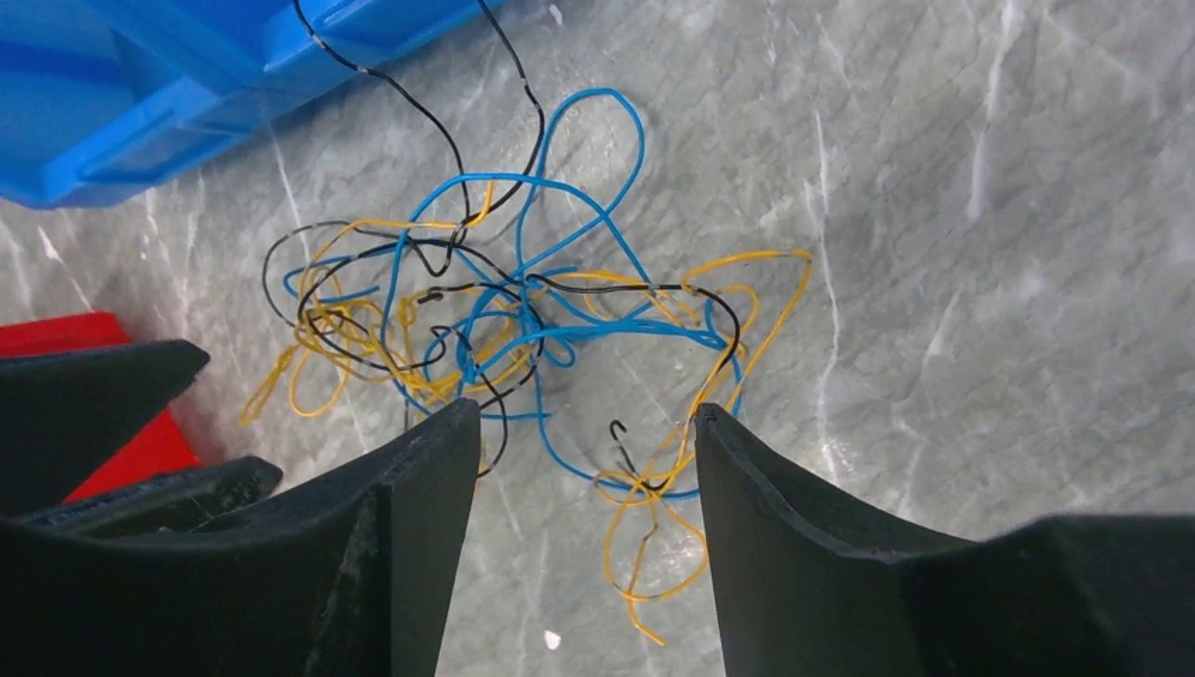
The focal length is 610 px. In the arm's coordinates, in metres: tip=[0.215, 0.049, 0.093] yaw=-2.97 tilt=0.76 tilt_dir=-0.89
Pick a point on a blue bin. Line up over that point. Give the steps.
Blue bin: at (110, 133)
Going straight down, the gripper lands at: (692, 339)
Offset right in the image ≈ -0.225 m
Offset up in the image ≈ 0.078 m
Image right, in the arm's axes = (cos(yaw), sin(yaw)) = (cos(-2.97), sin(-2.97)) = (-0.985, -0.171)
Image up, in the arm's axes = (-sin(yaw), cos(yaw)) = (0.171, -0.985)
Move = offset right × image right + offset up × image up = -0.225 × (-0.985, -0.171) + 0.078 × (0.171, -0.985) = (0.235, -0.038) m
New position = tip + move = (0.215, 0.049) + (0.235, -0.038) = (0.450, 0.011) m
Length of the move = √(0.235² + (-0.038)²) = 0.238 m
Lined up already (within 0.02 m)? 0.238 ≥ 0.02, so no
